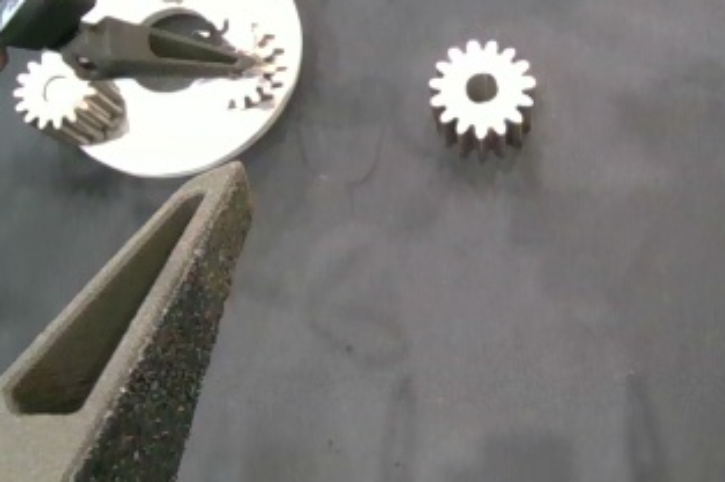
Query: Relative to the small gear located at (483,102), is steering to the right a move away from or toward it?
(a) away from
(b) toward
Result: (b) toward
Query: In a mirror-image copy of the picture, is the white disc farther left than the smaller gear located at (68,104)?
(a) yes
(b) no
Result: (a) yes
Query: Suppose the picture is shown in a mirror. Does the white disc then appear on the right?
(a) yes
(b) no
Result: (a) yes
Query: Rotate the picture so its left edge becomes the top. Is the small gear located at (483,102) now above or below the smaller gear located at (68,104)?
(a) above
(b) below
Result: (b) below
